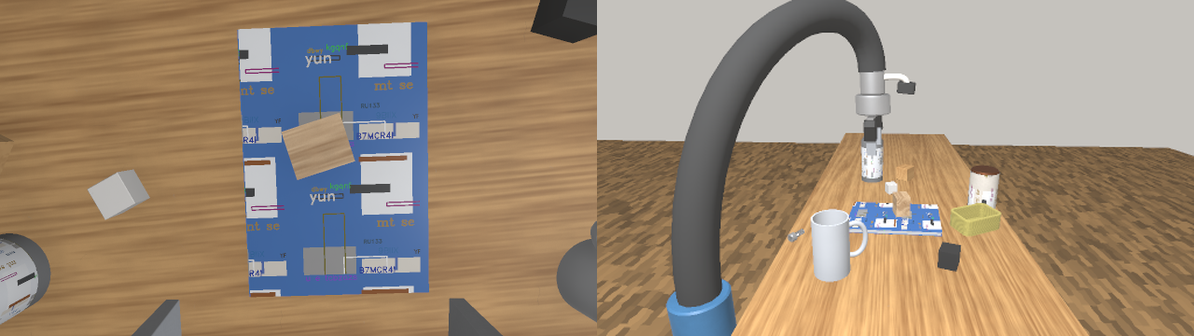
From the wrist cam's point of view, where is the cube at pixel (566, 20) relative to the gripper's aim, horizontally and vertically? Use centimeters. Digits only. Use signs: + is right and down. +18.6, -15.5
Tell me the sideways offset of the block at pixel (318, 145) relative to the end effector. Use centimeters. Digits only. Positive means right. +0.5
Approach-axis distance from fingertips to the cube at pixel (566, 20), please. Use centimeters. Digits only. 14.6
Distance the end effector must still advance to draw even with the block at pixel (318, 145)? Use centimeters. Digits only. 11.3
